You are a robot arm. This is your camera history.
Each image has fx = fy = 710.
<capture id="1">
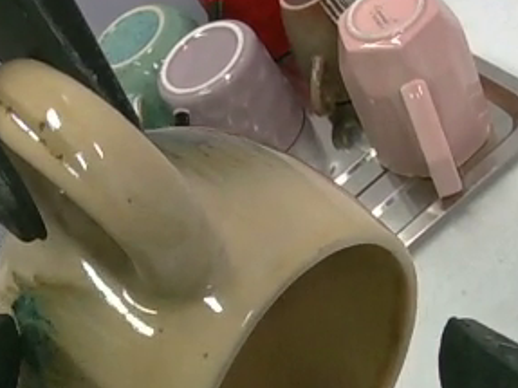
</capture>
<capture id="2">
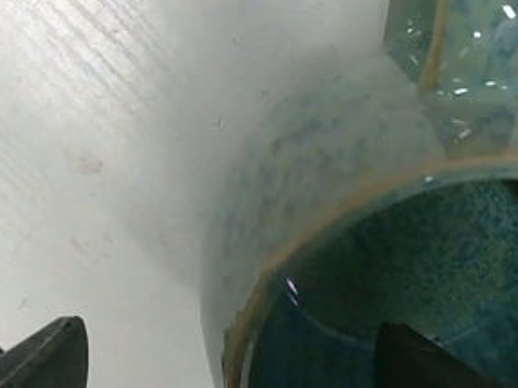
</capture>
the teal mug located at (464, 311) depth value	20.4 cm
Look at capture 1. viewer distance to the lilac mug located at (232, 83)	50.6 cm
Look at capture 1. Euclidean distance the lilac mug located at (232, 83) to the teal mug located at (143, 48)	10.6 cm
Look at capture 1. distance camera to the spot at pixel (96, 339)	13.5 cm
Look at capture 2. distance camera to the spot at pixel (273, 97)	19.6 cm
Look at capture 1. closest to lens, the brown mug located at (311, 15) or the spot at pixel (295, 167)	the spot at pixel (295, 167)
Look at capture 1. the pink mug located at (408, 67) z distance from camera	41.8 cm
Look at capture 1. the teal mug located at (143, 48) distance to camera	57.3 cm
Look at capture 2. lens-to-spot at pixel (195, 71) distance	19.3 cm
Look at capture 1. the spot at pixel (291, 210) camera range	14.8 cm
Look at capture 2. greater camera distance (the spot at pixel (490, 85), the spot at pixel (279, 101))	the spot at pixel (279, 101)
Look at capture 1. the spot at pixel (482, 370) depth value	12.6 cm
